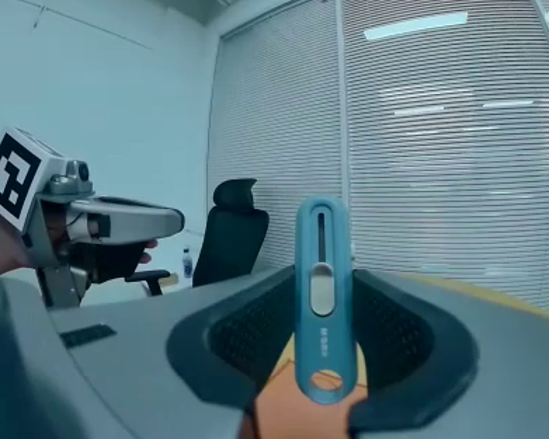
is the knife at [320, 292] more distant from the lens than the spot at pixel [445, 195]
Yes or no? No
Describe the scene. A gripper holds a blue utility cutter with a grey slider upright above a table. Behind it are a black office chair, a bottle and large windows covered by closed blinds. On the left, a hand is at another device that has a black-and-white marker on it.
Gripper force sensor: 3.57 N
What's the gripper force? 3.57 N
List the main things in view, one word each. Cutter, gripper, chair, blinds, bottle, table, wall
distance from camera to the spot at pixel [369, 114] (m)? 0.843
